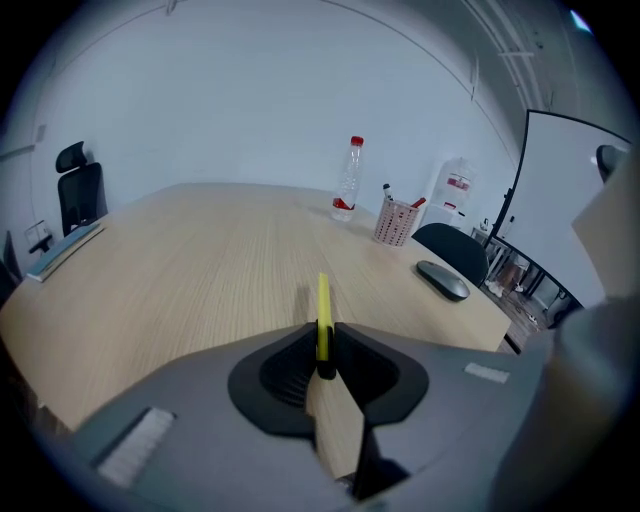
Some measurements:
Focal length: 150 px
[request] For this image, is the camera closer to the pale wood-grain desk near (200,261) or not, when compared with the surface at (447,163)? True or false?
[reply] True.
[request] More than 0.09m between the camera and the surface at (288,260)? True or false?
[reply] True.
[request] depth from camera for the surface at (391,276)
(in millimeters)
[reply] Approx. 226mm.
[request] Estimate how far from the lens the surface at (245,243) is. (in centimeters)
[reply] Approx. 22.7cm.
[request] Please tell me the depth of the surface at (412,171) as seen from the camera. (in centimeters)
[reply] Approx. 100.9cm.
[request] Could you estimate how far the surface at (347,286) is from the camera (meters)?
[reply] Approx. 0.188m.
